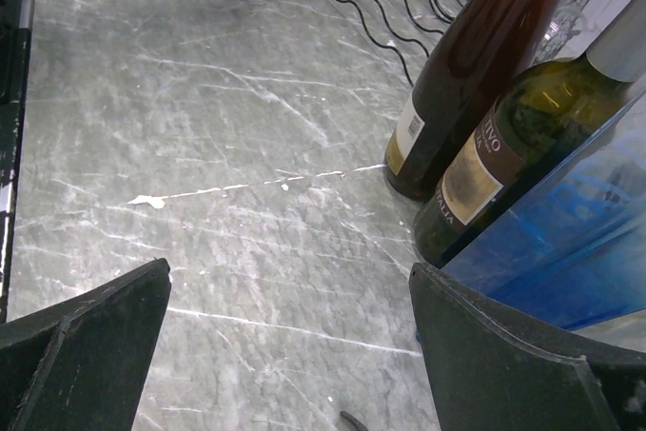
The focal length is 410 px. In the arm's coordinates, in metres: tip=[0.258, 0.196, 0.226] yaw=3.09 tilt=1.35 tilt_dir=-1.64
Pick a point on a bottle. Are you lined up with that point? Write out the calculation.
Bottle: at (566, 94)
Where the gripper would land if lowered straight down: (272, 364)
Offset right in the image ≈ 0.155 m
Offset up in the image ≈ 0.117 m
Image right, in the arm's axes = (cos(yaw), sin(yaw)) = (cos(3.09), sin(3.09)) = (-0.999, 0.052)
Image up, in the arm's axes = (-sin(yaw), cos(yaw)) = (-0.052, -0.999)
Move = offset right · image right + offset up · image up = 0.155 · (-0.999, 0.052) + 0.117 · (-0.052, -0.999) = (-0.161, -0.109) m
Target = tip + move = (0.258, 0.196) + (-0.161, -0.109) = (0.097, 0.087) m
Distance to move = √((-0.161)² + (-0.109)²) = 0.194 m
Lined up (within 0.02 m)? 0.194 ≥ 0.02, so no
